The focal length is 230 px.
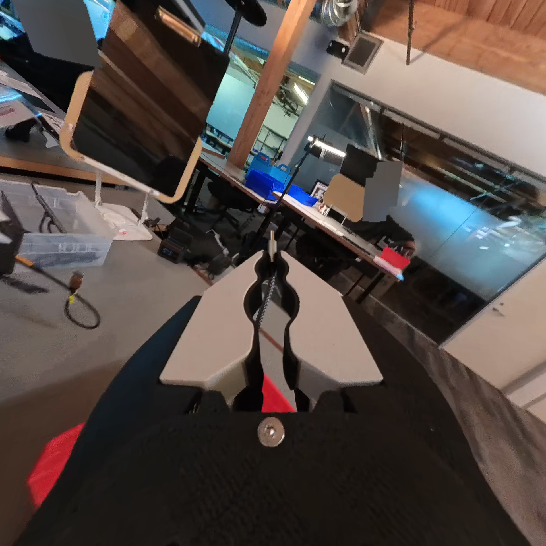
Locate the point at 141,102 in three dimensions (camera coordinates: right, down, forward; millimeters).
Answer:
(-368, -477, 640)

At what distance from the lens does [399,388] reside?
2.45 inches

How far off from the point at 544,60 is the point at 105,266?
4.47 metres

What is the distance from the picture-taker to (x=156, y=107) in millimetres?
650

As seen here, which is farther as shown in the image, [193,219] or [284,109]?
[284,109]

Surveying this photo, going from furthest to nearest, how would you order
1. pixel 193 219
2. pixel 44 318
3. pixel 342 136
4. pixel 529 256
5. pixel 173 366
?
pixel 342 136 > pixel 529 256 > pixel 193 219 > pixel 44 318 > pixel 173 366

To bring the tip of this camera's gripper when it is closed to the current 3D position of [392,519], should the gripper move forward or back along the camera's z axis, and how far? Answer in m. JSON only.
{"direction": "back", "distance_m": 0.114}

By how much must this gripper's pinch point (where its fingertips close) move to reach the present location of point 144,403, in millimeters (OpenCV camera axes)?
(-33, 47, -94)

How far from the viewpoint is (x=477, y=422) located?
2.30 m

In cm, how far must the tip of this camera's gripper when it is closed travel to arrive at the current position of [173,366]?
9.9

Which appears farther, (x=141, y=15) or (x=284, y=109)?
(x=284, y=109)

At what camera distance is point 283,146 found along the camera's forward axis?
4237 mm

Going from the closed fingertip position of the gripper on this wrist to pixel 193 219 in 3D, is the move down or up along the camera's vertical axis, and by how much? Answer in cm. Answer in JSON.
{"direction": "up", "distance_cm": 60.9}

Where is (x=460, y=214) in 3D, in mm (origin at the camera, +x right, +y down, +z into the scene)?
(2597, -808, 3167)

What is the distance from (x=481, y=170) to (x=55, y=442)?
14.310 ft

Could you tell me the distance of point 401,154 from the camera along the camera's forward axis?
3.45 m

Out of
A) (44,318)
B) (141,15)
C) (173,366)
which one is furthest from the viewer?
(141,15)

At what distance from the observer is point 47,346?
1.264 feet

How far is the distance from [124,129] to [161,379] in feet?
2.71

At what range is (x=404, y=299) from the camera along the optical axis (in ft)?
12.19

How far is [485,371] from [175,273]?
14.787 ft

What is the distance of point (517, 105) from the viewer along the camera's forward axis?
2682 mm

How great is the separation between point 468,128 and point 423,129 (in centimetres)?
50.4

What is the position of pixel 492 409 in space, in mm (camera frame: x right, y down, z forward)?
(2577, 1604, 2684)

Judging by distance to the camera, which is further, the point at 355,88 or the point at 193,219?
the point at 355,88

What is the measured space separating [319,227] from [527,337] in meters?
3.48

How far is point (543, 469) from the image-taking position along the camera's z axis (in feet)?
7.16
